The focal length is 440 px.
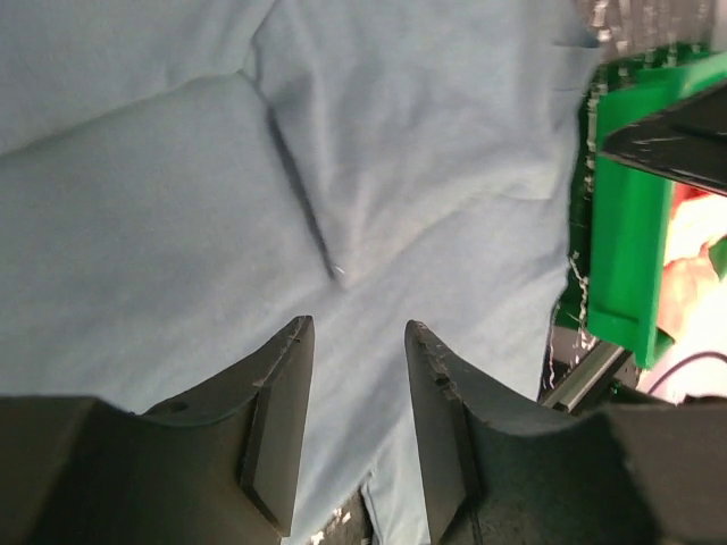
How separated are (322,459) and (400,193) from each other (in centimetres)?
14.5

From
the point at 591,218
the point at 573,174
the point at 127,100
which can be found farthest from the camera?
the point at 591,218

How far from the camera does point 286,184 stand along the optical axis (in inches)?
7.19

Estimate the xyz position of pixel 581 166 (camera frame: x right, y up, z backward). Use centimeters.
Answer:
(17.2, 8.8, -35.0)

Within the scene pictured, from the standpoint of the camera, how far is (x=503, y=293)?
311mm

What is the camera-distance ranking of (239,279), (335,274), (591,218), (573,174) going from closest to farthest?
(239,279) → (335,274) → (573,174) → (591,218)

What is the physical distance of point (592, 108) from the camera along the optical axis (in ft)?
1.118

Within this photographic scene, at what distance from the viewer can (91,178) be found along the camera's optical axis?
137mm

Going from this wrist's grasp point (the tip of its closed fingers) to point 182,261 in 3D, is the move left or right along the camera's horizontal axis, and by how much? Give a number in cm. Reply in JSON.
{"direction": "left", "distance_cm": 6.5}

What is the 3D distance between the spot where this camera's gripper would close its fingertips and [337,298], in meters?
0.066

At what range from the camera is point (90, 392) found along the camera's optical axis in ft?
0.494

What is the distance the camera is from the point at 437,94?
22.6 centimetres

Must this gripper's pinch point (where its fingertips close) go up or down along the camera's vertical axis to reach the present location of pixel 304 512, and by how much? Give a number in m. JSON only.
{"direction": "down", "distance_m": 0.106}

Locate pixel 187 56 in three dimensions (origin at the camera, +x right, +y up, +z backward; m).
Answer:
(-0.059, 0.073, -0.146)

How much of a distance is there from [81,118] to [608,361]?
0.511 m

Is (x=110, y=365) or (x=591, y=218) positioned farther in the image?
(x=591, y=218)

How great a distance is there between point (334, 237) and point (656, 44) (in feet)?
1.252

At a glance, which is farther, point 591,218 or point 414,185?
point 591,218

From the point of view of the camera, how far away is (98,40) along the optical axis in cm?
13.0

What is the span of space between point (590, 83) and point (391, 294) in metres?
0.240

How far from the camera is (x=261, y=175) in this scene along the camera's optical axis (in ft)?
0.573

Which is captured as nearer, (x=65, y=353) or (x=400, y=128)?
(x=65, y=353)

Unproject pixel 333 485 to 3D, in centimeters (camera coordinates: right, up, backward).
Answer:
(-1.8, -11.6, -24.4)

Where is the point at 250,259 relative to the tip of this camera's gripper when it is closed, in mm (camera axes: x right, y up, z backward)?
(-44, 26, -30)

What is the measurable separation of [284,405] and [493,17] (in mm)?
233

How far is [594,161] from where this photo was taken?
35.7cm

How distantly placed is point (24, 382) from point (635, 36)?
462 mm
